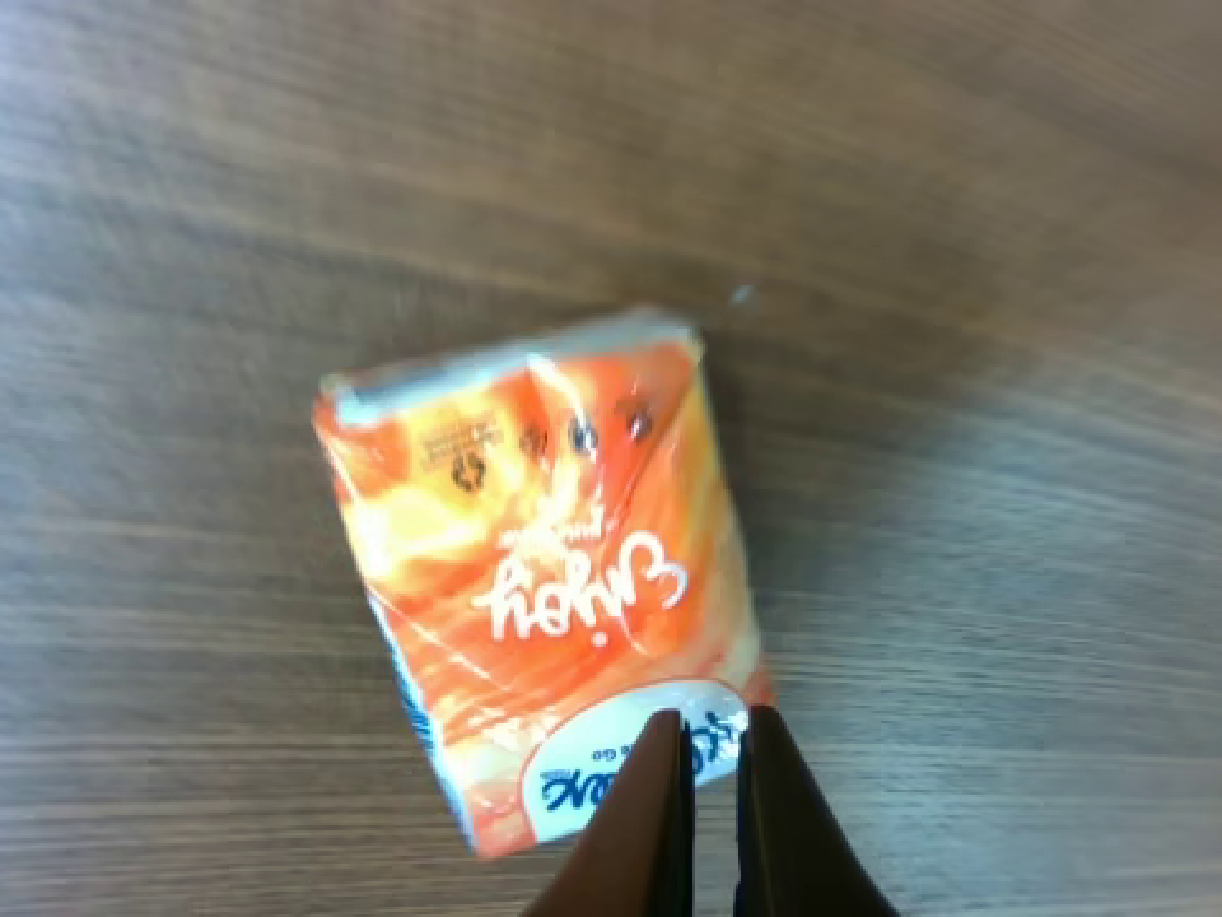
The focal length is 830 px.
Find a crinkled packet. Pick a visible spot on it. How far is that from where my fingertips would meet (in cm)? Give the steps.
Where the fingertips would meet: pixel (711, 753), depth ≈ 9.5 cm
Crinkled packet: pixel (533, 495), depth ≈ 11.4 cm
Ahead = object depth - fingertip depth = 11.4 - 9.5 = 1.9 cm
Right of the fingertips ≈ -2.5 cm
Down from the fingertips ≈ -2.9 cm
Straight-line distance = √(ahead² + right² + down²) = √(1.9² + (-2.5)² + (-2.9)²) = 4.3 cm
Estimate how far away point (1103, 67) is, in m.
0.157
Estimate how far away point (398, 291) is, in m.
0.125
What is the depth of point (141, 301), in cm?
11.3
